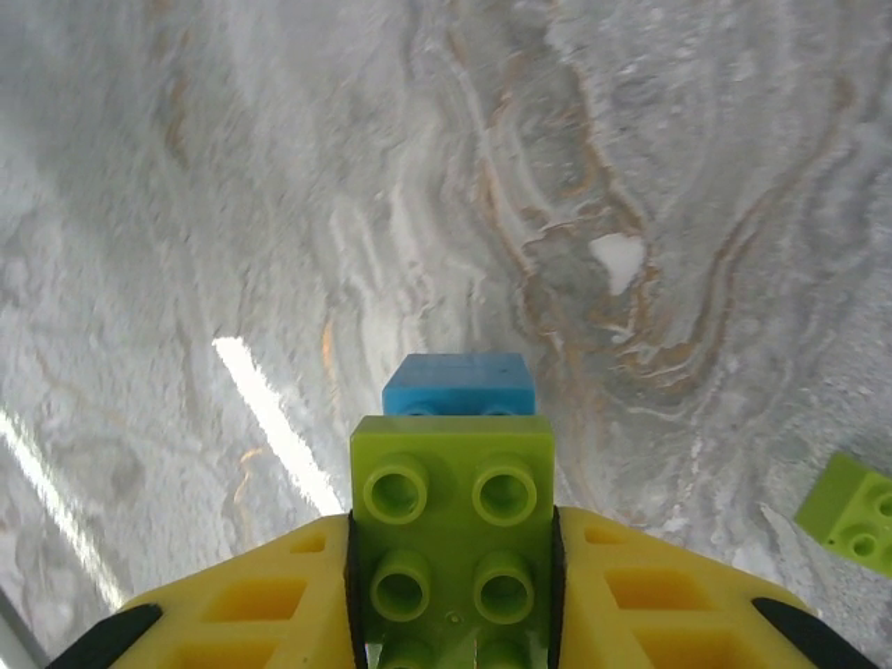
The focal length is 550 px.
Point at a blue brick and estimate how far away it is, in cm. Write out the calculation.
Location: (459, 383)
Opposite edges: (386, 383), (534, 383)
Size in pixels = 534 - 386 = 148 px
Actual size ≈ 3.1 cm
Distance from the camera = focal length × actual size / size in pixels = 550 × 3.1 / 148 = 11.5 cm
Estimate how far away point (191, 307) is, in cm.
20.8
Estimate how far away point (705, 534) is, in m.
0.210
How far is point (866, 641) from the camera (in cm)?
21.2
